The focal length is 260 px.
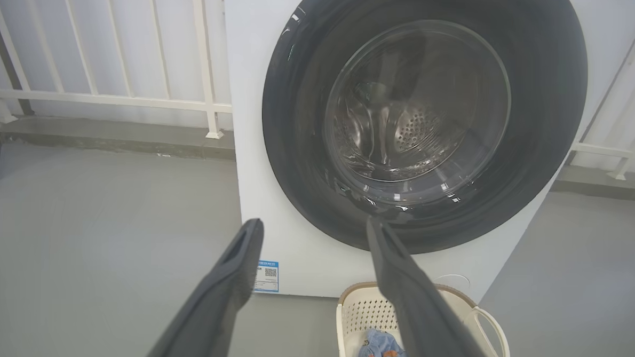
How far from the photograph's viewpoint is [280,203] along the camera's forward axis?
0.488m

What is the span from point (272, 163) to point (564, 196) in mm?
1541

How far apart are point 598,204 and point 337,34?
1618 mm

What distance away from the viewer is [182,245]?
764mm

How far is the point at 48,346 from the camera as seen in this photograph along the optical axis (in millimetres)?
488

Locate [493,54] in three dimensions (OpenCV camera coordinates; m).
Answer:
(0.245, -0.173, 0.352)

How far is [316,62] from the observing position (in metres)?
0.358

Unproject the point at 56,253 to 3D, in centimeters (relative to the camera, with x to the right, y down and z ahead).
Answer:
(-70.7, 20.4, 69.1)

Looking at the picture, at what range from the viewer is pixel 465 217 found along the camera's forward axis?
46.2 centimetres

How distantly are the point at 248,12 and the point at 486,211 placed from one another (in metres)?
0.486

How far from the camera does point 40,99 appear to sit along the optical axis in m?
1.208

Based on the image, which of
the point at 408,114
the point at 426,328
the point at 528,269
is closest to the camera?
the point at 426,328

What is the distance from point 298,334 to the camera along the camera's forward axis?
1.848 feet

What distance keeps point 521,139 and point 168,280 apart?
31.62 inches

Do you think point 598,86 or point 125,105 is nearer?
point 598,86

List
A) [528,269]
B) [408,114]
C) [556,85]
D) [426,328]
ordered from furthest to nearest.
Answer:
1. [528,269]
2. [408,114]
3. [556,85]
4. [426,328]

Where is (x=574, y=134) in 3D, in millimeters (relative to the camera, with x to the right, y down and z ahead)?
(379, -65, 365)

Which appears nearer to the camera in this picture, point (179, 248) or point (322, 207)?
point (322, 207)

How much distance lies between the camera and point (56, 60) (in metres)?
1.065

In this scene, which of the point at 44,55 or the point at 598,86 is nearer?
the point at 598,86

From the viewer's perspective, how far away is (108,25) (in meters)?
0.984

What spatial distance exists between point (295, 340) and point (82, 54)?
4.370 ft

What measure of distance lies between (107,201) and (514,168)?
1.168 metres
